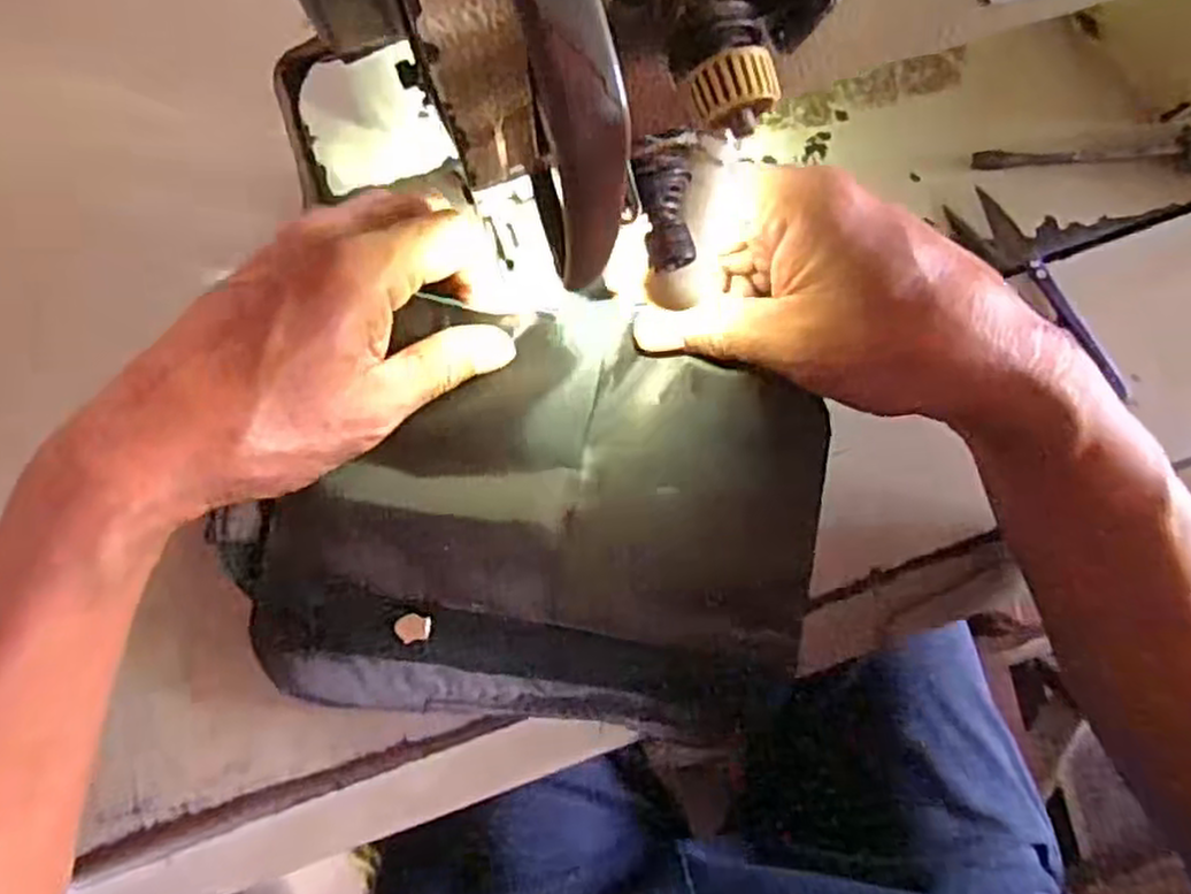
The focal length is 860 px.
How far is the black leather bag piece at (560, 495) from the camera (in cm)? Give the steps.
Opposite edges: (216, 519), (820, 519)
Actual size: about 21.3 cm
Size in pixels = 820 - 216 = 604 px
Depth = focal length * actual size / size in pixels = 860 * 21.3 / 604 = 30.3 cm
